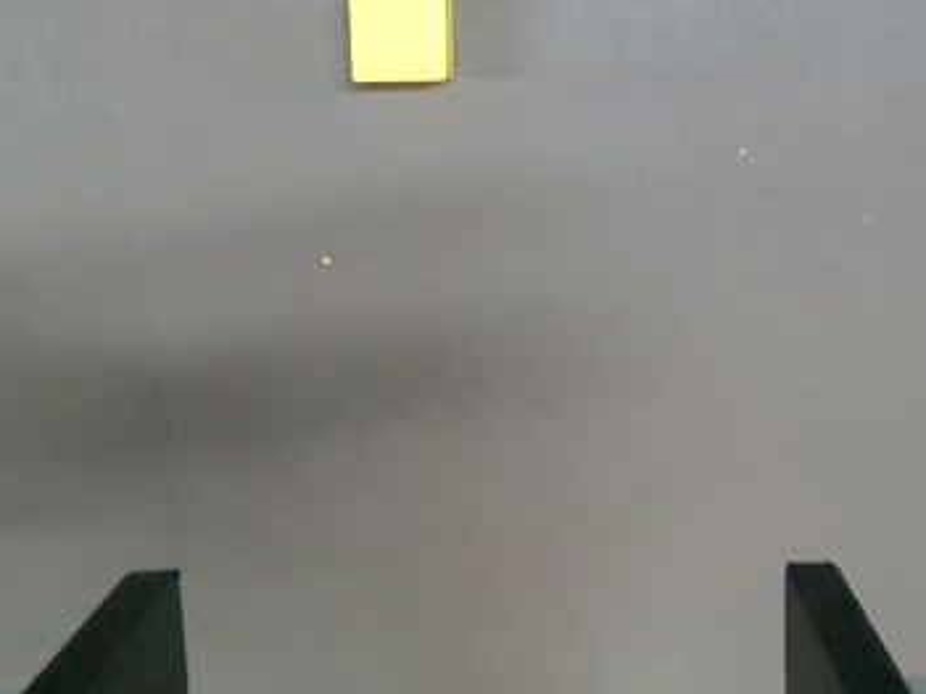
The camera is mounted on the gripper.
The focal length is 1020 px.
**Question:** How far are the gripper fingertips from the yellow block seen at x=397, y=32?
**Answer:** 16 inches

